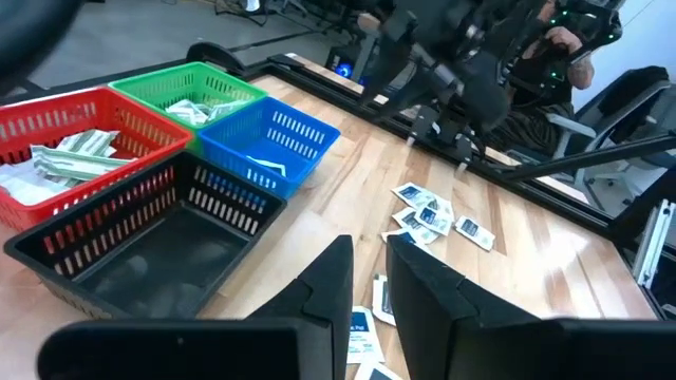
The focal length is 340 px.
Input: If you stood in front of the camera facing into its lens, which hand would be on the side of the black bin near (134, 254): left or right?
Output: right
Input: Which way, right or left, should the robot turn its wrist to bring the black bin near (134, 254) to the middle of the picture?
Output: left
